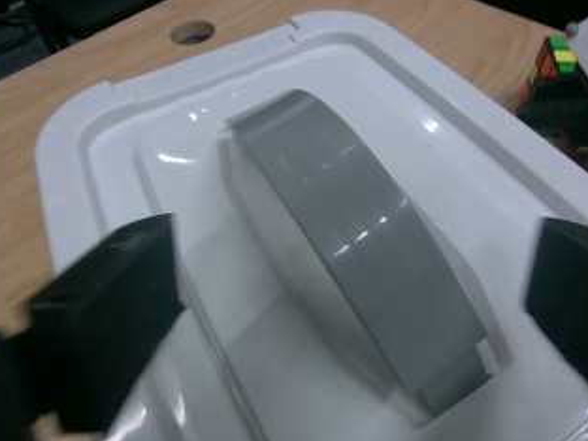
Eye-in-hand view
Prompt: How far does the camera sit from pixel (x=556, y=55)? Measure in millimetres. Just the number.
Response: 283

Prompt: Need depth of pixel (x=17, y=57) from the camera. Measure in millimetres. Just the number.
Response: 1629

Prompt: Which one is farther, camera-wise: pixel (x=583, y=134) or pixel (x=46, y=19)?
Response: pixel (x=46, y=19)

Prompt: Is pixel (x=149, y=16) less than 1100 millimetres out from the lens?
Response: Yes.

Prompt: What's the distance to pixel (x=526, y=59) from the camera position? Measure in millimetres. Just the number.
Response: 383

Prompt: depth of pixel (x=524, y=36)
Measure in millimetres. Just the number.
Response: 404

